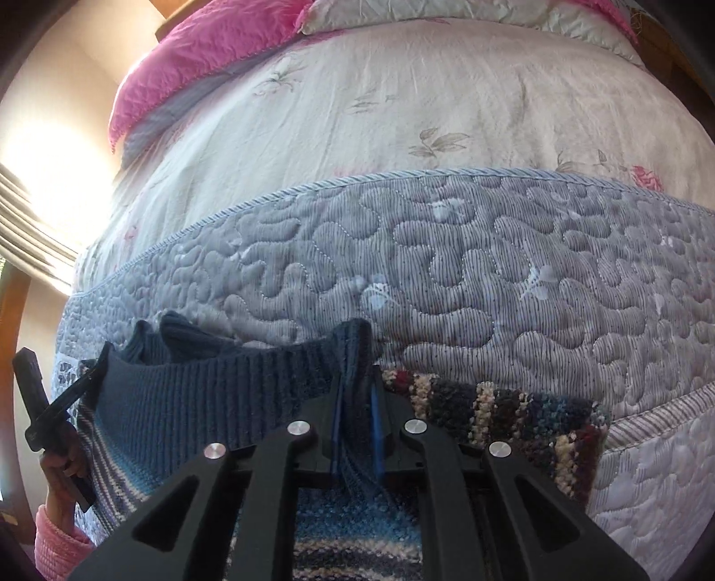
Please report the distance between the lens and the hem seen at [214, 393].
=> 13.5 cm
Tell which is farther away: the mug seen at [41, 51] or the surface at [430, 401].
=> No mug in view, so I can't say.
